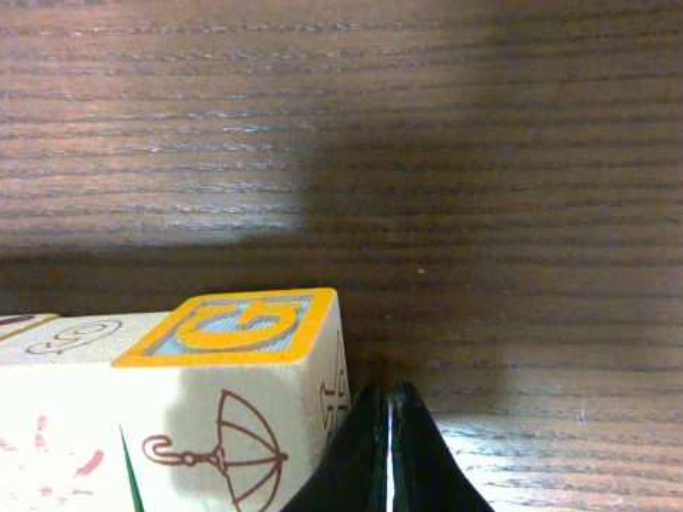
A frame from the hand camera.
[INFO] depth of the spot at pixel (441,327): 92 mm.
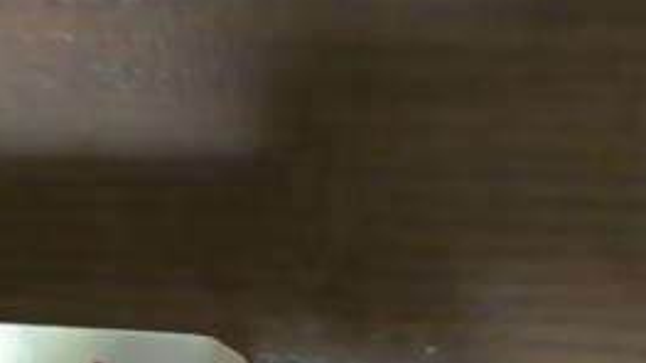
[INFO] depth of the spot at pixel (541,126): 124 mm.
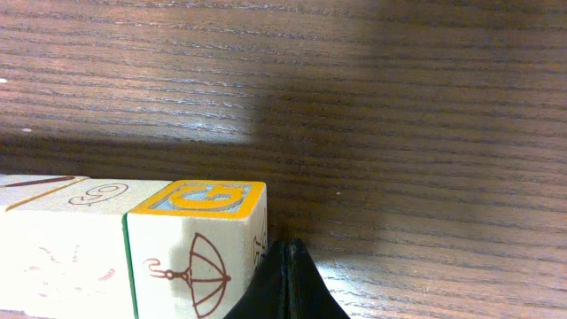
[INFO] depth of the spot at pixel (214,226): 67 mm.
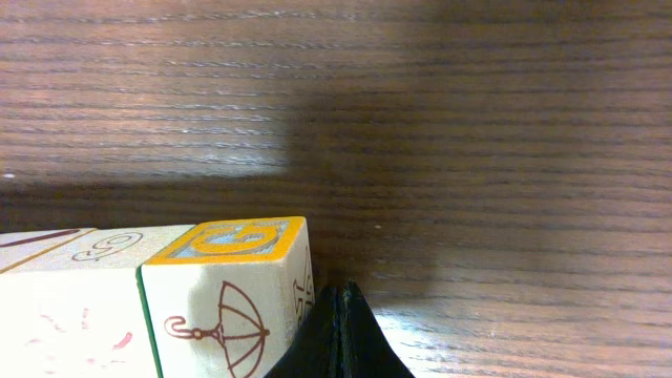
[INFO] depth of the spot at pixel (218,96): 88 mm.
